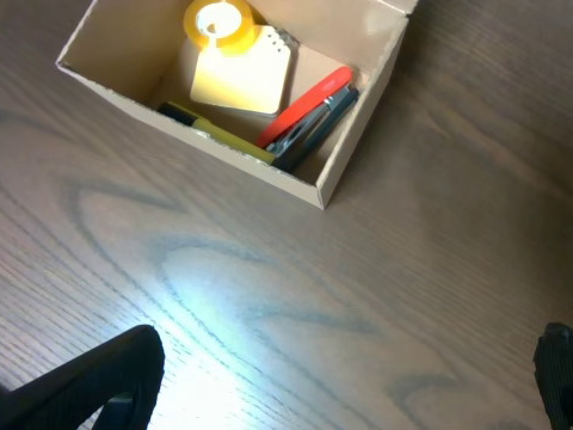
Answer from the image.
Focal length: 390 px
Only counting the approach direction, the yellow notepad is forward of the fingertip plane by 28.0 cm.
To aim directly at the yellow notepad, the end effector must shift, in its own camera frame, up.
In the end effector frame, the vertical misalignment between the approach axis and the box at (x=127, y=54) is 6.0 cm up.
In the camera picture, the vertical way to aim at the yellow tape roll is up.
